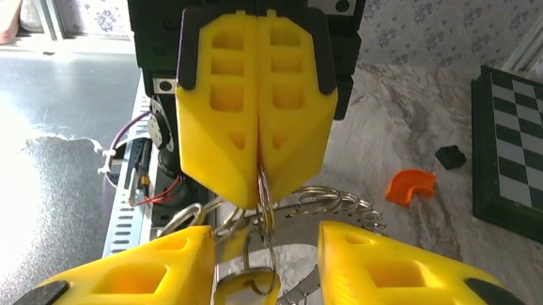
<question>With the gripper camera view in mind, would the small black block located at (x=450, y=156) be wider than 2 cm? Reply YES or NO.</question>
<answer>YES.</answer>
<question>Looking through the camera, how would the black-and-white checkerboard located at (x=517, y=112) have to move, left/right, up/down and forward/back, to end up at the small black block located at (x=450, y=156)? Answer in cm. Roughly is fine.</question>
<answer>left 15; down 7; back 7</answer>
